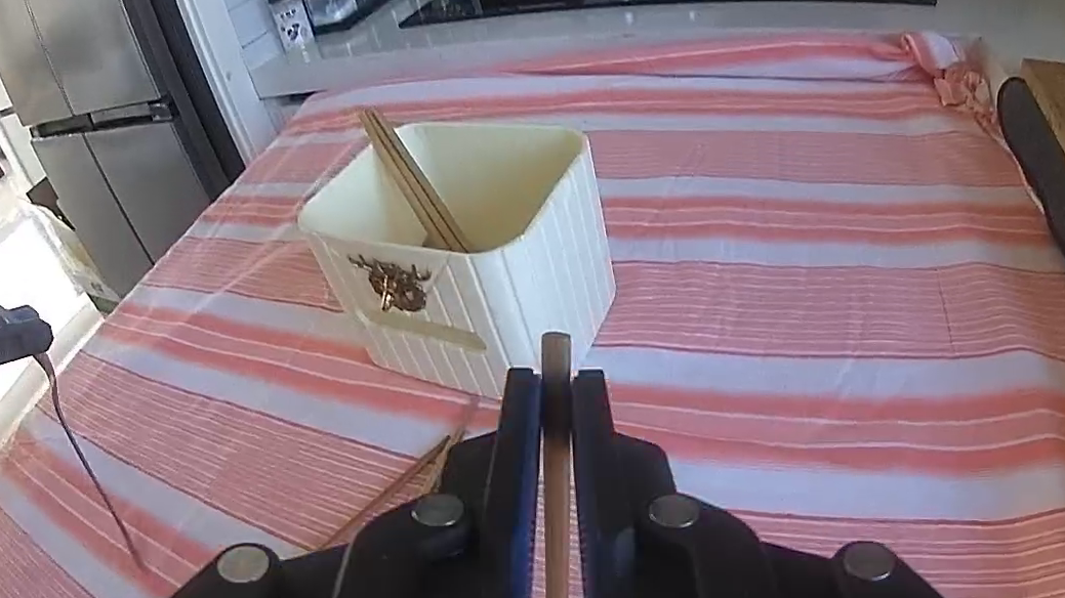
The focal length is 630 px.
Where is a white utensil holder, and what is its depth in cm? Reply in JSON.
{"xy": [439, 316], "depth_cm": 34.7}
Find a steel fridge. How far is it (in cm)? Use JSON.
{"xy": [109, 132], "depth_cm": 107.7}
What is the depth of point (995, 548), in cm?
22.3
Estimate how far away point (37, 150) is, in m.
1.288
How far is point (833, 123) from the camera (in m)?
0.555
